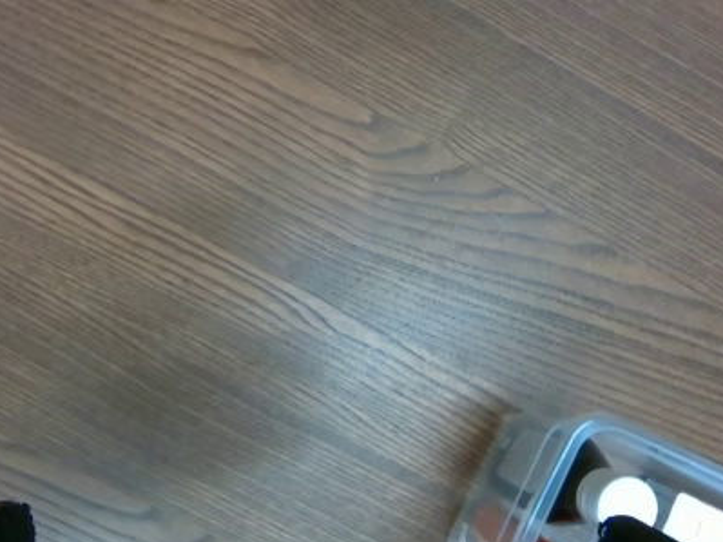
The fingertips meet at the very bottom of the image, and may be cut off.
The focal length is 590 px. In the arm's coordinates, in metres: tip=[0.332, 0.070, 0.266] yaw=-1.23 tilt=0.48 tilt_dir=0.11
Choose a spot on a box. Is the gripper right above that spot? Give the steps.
Box: pixel (722, 492)
Where the gripper would land: (259, 386)
Offset right in the picture ≈ 0.316 m
Offset up in the picture ≈ -0.073 m
Picture right, in the arm's axes = (cos(yaw), sin(yaw)) = (cos(-1.23), sin(-1.23)) = (0.334, -0.942)
Picture up, in the arm's axes = (-sin(yaw), cos(yaw)) = (0.942, 0.334)
Move = offset right * picture right + offset up * picture up = 0.316 * (0.334, -0.942) + (-0.073) * (0.942, 0.334) = (0.037, -0.322) m
New position = tip + move = (0.332, 0.070) + (0.037, -0.322) = (0.369, -0.252) m
Distance to move = sqrt(0.037^2 + (-0.322)^2) = 0.324 m
Lined up (within 0.02 m)? 0.324 >= 0.02, so no
